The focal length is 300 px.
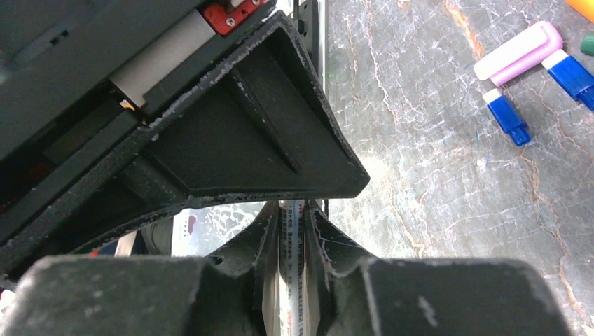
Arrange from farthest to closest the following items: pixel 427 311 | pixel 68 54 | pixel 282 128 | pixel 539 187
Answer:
1. pixel 539 187
2. pixel 282 128
3. pixel 68 54
4. pixel 427 311

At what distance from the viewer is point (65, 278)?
0.03m

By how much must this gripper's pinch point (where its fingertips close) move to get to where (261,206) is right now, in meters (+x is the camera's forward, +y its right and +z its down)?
(0.298, -0.048, 0.038)

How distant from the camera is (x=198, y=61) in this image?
0.08m

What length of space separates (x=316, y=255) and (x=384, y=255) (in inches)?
8.54

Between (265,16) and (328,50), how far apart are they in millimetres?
302

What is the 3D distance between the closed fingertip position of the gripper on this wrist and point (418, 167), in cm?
15.2

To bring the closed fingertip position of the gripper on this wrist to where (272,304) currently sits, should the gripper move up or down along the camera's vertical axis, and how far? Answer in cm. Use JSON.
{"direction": "down", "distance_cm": 2.5}

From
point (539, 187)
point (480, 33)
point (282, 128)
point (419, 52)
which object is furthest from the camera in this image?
point (419, 52)

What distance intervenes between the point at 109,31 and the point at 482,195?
0.768 ft

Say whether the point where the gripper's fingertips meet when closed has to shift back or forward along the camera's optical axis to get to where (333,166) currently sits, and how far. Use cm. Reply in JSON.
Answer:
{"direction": "back", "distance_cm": 2.5}

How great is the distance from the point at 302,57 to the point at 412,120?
19.7 cm

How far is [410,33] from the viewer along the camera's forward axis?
275 millimetres

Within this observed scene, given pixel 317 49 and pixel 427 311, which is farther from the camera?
pixel 317 49

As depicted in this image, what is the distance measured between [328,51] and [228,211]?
12.52 inches

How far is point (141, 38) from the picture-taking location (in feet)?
0.23

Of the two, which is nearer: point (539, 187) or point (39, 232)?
point (39, 232)

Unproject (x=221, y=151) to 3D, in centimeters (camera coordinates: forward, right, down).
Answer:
(10.0, -2.4, -0.6)

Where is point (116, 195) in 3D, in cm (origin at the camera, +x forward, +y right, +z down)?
(8.7, -5.2, 0.8)

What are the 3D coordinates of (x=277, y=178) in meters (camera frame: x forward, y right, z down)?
(0.112, -0.007, 0.003)

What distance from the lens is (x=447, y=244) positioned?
0.755 ft

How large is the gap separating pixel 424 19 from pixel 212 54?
0.823 feet

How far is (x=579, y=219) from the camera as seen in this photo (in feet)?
0.57

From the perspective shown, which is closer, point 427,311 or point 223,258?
point 427,311

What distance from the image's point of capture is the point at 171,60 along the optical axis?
0.256 ft

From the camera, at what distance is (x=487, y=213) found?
0.21 metres

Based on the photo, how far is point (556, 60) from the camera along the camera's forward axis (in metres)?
0.18
